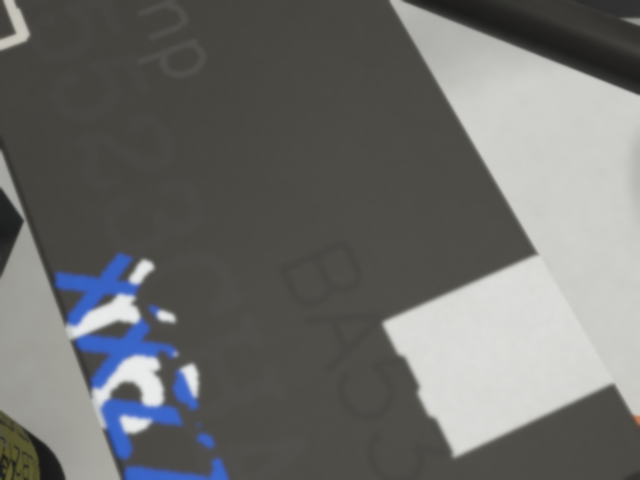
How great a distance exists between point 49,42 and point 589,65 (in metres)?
0.241

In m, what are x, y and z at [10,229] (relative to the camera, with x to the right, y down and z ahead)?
(-0.132, -0.004, 0.412)

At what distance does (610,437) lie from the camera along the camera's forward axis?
108 mm

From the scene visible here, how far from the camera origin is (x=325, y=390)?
110mm

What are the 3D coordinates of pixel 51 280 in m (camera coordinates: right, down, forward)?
(-0.032, 0.005, 0.116)

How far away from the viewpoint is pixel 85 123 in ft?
0.408

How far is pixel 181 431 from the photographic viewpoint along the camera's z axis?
0.356 feet

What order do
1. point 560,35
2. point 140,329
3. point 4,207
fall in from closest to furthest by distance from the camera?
point 140,329
point 560,35
point 4,207

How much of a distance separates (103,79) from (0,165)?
13.03 inches

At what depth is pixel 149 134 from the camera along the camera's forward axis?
0.124 metres

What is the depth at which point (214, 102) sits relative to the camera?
125mm

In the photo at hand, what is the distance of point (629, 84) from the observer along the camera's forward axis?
0.325 metres

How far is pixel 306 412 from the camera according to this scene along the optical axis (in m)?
0.109

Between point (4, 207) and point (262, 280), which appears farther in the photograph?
point (4, 207)

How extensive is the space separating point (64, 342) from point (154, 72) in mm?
296

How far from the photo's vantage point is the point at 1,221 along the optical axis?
1.319 feet

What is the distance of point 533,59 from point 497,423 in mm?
373

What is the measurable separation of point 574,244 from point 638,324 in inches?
1.70

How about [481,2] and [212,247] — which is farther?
[481,2]

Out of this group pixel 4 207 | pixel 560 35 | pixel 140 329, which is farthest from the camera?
pixel 4 207

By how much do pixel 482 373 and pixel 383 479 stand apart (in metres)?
0.017

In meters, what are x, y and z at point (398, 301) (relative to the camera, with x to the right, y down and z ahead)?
(0.009, 0.007, 0.114)

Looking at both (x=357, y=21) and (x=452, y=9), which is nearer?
(x=357, y=21)
